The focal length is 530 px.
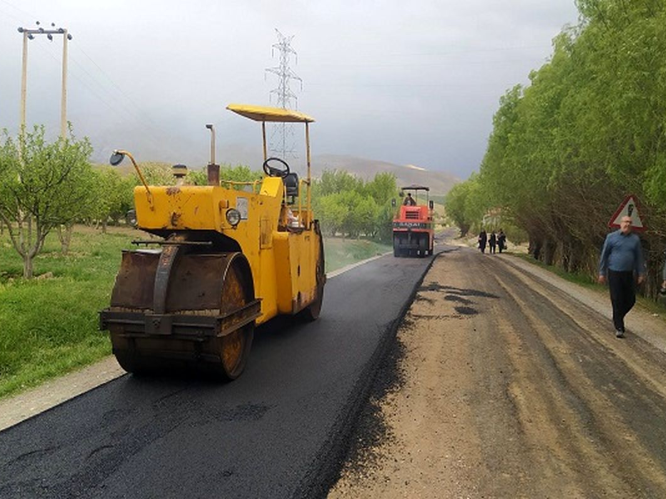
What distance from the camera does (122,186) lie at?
44659mm

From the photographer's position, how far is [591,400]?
4.71 meters

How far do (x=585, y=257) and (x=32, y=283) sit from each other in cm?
1971

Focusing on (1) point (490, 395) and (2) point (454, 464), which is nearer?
(2) point (454, 464)

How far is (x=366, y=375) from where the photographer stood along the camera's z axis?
16.8ft

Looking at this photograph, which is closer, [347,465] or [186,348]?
[347,465]

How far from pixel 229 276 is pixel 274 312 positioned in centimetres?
147

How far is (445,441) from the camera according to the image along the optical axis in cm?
375

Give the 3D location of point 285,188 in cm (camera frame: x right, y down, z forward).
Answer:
(-61, -78, 681)

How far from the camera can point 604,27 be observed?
10.5m

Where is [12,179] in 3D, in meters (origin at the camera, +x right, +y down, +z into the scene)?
(-6.14, -1.34, 10.16)

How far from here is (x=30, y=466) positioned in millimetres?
3258

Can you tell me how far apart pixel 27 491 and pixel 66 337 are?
4159 mm

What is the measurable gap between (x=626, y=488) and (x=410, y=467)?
128cm

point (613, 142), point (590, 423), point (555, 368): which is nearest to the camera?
point (590, 423)

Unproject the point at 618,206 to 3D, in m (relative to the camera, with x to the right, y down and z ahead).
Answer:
(7.31, -1.11, 13.52)

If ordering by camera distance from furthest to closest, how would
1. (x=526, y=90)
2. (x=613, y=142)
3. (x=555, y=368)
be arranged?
(x=526, y=90) > (x=613, y=142) > (x=555, y=368)

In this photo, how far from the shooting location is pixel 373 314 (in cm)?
834

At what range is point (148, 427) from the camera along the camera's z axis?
384cm

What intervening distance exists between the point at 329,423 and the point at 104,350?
11.0 ft

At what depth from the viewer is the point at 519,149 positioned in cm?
2018

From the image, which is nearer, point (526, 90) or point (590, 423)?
point (590, 423)

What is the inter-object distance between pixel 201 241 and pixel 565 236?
21394 mm
